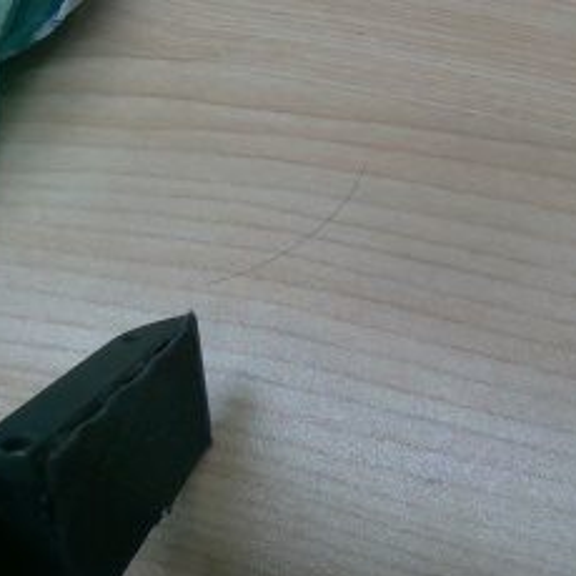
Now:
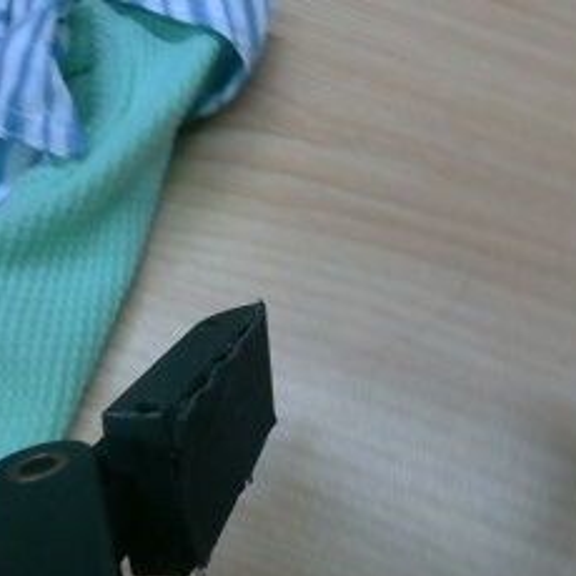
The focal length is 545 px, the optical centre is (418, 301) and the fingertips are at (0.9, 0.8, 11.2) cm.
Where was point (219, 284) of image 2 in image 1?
[69, 221]
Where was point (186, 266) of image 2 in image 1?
[30, 208]
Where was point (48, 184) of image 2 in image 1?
out of view
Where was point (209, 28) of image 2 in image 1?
out of view
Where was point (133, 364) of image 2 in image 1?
out of view
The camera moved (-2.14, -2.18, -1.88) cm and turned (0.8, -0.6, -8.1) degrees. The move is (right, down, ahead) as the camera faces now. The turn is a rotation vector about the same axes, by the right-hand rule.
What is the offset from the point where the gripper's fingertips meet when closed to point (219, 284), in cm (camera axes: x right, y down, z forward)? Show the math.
Same point in image 1: (69, 221)
Lens distortion: small
Corrected for the turn = (69, 221) rotated by (-0.8, 0.6, 8.1) degrees = (92, 182)
Shift in x = 92 − 219 = -127 px
Pixels from centre = 92 − 418 = -326 px
Depth = (focal length × move right − pixels from centre × move ahead) / shift = (545 × (-2.14) − (-326) × (-1.88)) / (-127) = (-1166.3 − 612.88) / (-127) = -1779.18 / (-127) = 14.0 cm
Right of the camera = (x − centre x) × depth / focal length = (219 − 418) × 14.0 / 545 = -5.1 cm
Down from the camera = (y − centre y) × depth / focal length = (284 − 301) × 14.0 / 545 = -0.4 cm
Offset = (right, down, depth) − fingertips = (-5.1, -0.4, 14.0) − (0.9, 0.8, 11.2) = (-6.0, -1.2, 2.8) cm
Between the fingers? no
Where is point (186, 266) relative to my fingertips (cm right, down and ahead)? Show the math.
Same point in image 1: (30, 208)
Lens distortion: small
Corrected for the turn = (30, 208) rotated by (-0.8, 0.6, 8.1) degrees = (56, 164)
Shift in x = 56 − 186 = -130 px
Pixels from centre = 56 − 418 = -362 px
Depth = (focal length × move right − pixels from centre × move ahead) / shift = (545 × (-2.14) − (-362) × (-1.88)) / (-130) = (-1166.3 − 680.56) / (-130) = -1846.86 / (-130) = 14.2 cm
Right of the camera = (x − centre x) × depth / focal length = (186 − 418) × 14.2 / 545 = -6.0 cm
Down from the camera = (y − centre y) × depth / focal length = (266 − 301) × 14.2 / 545 = -0.9 cm
Offset = (right, down, depth) − fingertips = (-6.0, -0.9, 14.2) − (0.9, 0.8, 11.2) = (-6.9, -1.7, 3.0) cm
Between the fingers? no
